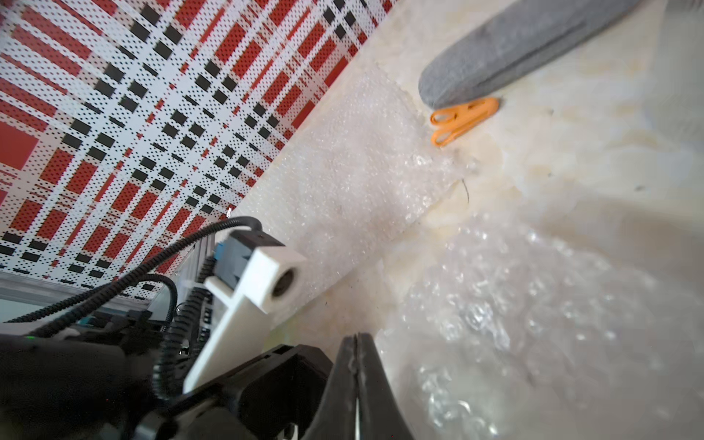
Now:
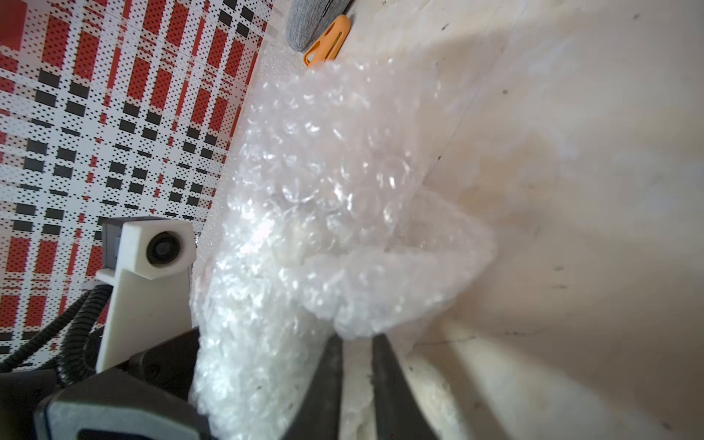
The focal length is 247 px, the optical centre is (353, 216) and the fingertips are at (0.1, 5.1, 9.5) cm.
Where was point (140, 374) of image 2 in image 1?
[234, 410]
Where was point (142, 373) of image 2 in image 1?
[237, 410]
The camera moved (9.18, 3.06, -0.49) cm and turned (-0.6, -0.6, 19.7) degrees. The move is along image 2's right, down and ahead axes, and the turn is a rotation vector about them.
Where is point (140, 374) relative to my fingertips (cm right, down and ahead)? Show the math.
Same point in image 1: (234, 410)
Lens distortion: small
With the camera's turn undone = (234, 410) rotated by (0.6, 0.6, -19.7) degrees = (309, 433)
Parallax in x = 309 − 140 = 169 px
Pixels from centre = 309 − 353 = -44 px
Depth = (focal length × move right − pixels from centre × move ahead) ÷ parallax = (247 × 9.18 − (-44) × (-0.49)) ÷ 169 = (2267.46 − 21.56) ÷ 169 = 2245.9 ÷ 169 = 13.3 cm
Right of the camera ≈ -11.6 cm
Down from the camera ≈ 8.0 cm
From the fingertips = (right, down, depth) − fingertips = (-11.6, 8.0, 13.3) − (0.1, 5.1, 9.5) = (-11.7, 2.9, 3.8) cm
Between the fingers? no
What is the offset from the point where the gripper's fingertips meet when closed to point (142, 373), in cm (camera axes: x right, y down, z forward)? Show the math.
Same point in image 1: (237, 410)
Lens distortion: small
With the camera's turn undone = (237, 410) rotated by (0.6, 0.6, -19.7) degrees = (312, 432)
Parallax in x = 312 − 142 = 170 px
Pixels from centre = 312 − 353 = -41 px
Depth = (focal length × move right − pixels from centre × move ahead) ÷ parallax = (247 × 9.18 − (-41) × (-0.49)) ÷ 170 = (2267.46 − 20.09) ÷ 170 = 2247.37 ÷ 170 = 13.2 cm
Right of the camera ≈ -11.3 cm
Down from the camera ≈ 7.9 cm
From the fingertips = (right, down, depth) − fingertips = (-11.3, 7.9, 13.2) − (0.1, 5.1, 9.5) = (-11.4, 2.8, 3.7) cm
Between the fingers? no
